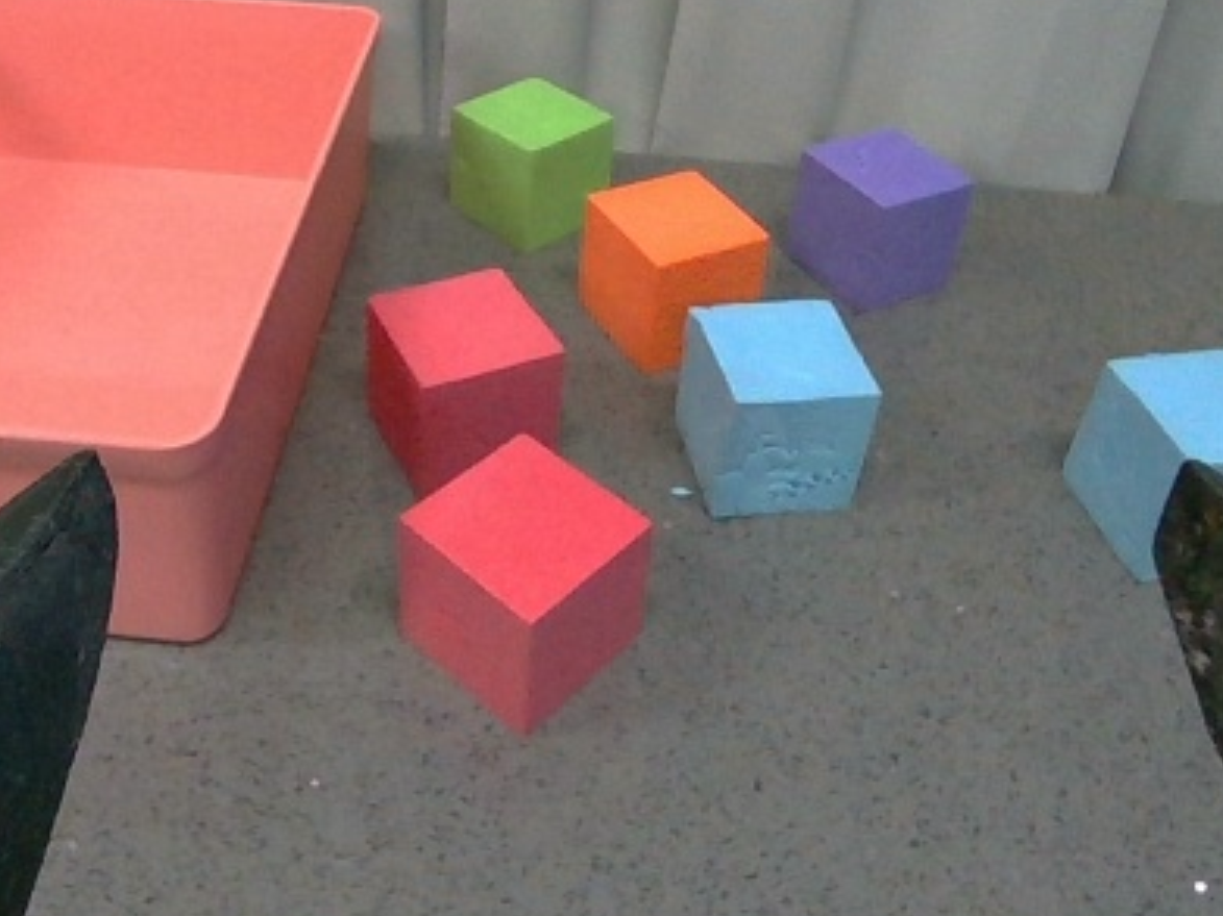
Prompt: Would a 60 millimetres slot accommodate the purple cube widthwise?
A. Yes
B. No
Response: B. No

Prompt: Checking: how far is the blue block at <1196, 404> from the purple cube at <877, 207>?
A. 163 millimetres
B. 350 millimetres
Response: A. 163 millimetres

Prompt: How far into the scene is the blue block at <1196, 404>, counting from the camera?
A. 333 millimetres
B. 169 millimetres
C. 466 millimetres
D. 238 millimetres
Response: C. 466 millimetres

